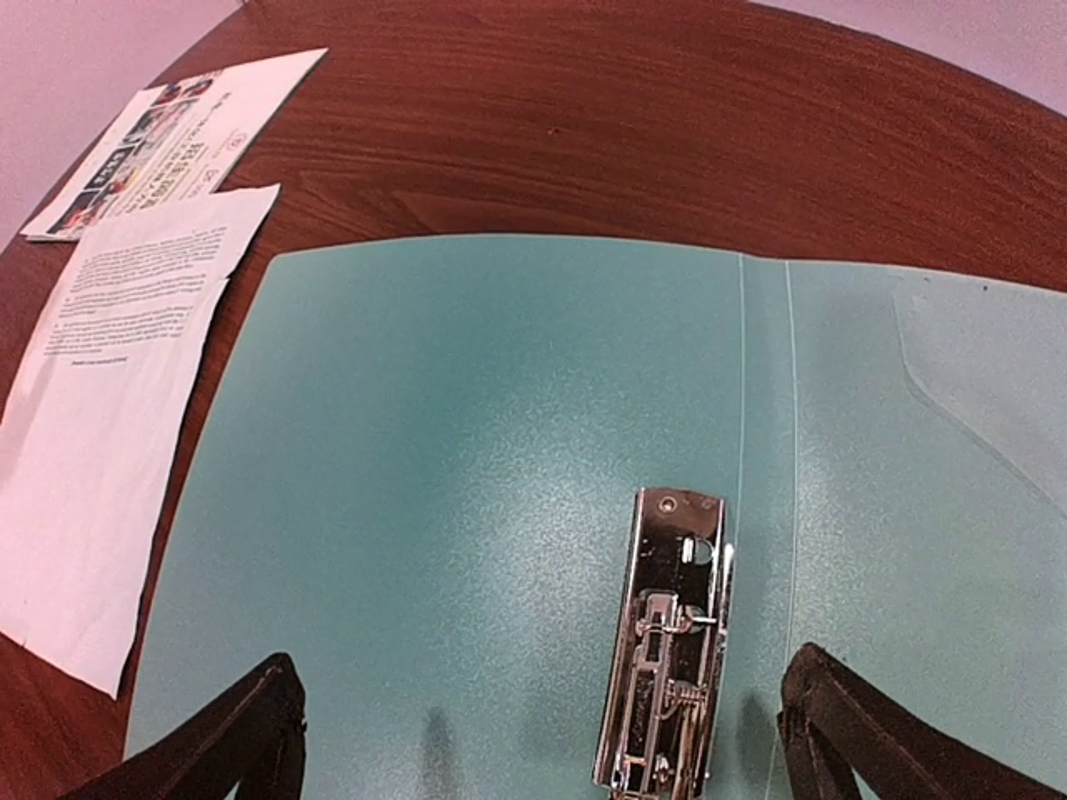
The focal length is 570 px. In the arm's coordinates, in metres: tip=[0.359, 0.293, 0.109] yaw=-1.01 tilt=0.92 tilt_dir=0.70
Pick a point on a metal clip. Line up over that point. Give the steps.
Metal clip: pixel (654, 749)
Where the gripper would land: (589, 680)
Offset right in the picture: about 0.020 m
Offset up in the picture: about -0.021 m
Picture right, in the arm's axes = (cos(yaw), sin(yaw)) = (cos(-1.01), sin(-1.01)) = (0.532, -0.847)
Picture up, in the arm's axes = (-sin(yaw), cos(yaw)) = (0.847, 0.532)
Move = offset right * picture right + offset up * picture up = 0.020 * (0.532, -0.847) + (-0.021) * (0.847, 0.532) = (-0.007, -0.028) m
New position = tip + move = (0.359, 0.293) + (-0.007, -0.028) = (0.352, 0.265) m
Length of the move = sqrt((-0.007)^2 + (-0.028)^2) = 0.029 m
Lined up before moving (within 0.02 m)? 0.029 >= 0.02, so no
